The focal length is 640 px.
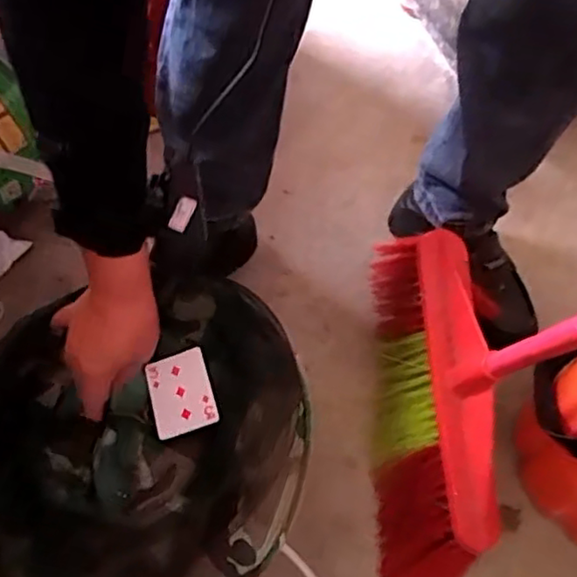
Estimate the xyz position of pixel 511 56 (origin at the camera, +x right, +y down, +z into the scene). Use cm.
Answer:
(19.6, -20.3, 64.2)

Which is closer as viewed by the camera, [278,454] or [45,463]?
[278,454]

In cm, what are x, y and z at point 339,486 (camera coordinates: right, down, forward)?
(5.5, 21.3, 67.6)

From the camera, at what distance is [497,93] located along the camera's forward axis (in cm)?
66.9

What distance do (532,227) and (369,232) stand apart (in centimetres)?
21.2

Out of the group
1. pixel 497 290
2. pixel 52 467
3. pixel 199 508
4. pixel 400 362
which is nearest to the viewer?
pixel 199 508

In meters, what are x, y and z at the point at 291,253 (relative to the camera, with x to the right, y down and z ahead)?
(0.002, -0.041, 0.846)

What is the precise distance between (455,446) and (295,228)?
0.367m

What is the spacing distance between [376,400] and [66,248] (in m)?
0.427

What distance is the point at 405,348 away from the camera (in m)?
0.707

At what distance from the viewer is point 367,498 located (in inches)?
26.50

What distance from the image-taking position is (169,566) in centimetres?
50.4

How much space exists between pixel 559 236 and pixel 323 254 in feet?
1.030

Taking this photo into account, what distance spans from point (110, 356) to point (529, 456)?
17.16 inches

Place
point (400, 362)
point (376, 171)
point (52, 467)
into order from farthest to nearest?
point (376, 171), point (400, 362), point (52, 467)

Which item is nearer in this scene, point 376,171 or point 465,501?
point 465,501

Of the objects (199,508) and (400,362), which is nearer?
(199,508)

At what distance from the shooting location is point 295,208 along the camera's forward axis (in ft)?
2.904

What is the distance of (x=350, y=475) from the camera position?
2.245 feet

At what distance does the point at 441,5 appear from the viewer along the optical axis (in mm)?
967

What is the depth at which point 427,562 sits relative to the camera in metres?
0.609

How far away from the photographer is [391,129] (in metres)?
0.989

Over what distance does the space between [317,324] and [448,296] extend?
0.549 feet
